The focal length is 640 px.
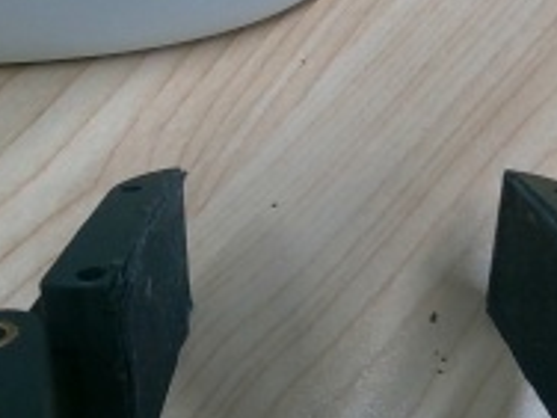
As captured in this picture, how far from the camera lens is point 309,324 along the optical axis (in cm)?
10.5

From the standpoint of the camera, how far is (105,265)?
7.1 centimetres

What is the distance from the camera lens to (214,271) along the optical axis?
0.110m

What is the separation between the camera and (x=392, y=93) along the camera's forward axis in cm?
12.8

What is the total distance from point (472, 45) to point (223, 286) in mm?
73

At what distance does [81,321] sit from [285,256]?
0.158 ft

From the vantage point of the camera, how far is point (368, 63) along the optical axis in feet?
0.432

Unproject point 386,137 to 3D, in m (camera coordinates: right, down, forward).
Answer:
(0.021, -0.013, 0.123)

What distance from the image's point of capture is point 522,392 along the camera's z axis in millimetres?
98

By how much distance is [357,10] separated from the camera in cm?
13.9

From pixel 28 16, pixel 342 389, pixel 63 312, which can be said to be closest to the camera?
pixel 63 312

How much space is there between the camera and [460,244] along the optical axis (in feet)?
0.365

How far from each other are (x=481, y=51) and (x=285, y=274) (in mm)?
64

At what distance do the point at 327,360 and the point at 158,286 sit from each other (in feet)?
0.109

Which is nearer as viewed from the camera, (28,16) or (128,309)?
(128,309)

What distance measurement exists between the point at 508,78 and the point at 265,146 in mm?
52

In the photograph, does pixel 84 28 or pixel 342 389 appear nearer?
pixel 342 389

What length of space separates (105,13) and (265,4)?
0.103 ft

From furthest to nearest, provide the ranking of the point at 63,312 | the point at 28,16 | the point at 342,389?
the point at 28,16 → the point at 342,389 → the point at 63,312

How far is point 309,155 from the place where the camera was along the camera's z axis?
12.1cm

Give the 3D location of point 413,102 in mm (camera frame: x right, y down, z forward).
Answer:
(27, -21, 127)

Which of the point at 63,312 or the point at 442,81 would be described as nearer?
the point at 63,312

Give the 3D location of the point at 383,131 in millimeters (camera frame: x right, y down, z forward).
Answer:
(20, -15, 123)
